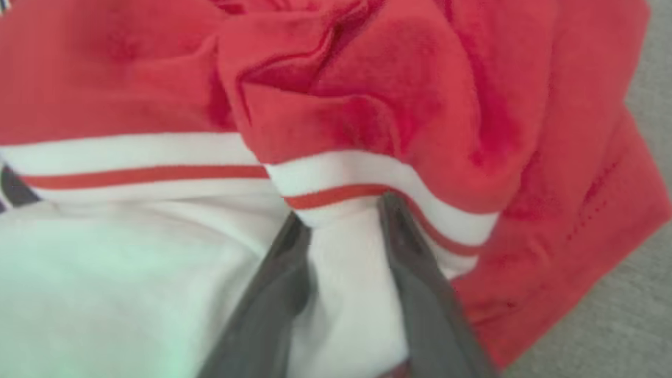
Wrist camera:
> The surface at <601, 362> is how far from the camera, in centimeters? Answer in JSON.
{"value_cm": 8.3}
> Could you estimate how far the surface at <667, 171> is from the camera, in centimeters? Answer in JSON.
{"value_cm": 9.6}
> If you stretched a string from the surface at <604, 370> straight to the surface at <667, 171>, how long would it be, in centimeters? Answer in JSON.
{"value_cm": 5.8}
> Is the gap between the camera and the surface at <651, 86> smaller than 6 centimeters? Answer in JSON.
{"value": false}
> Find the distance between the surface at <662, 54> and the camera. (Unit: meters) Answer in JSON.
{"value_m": 0.109}
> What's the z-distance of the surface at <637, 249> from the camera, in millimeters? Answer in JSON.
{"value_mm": 90}
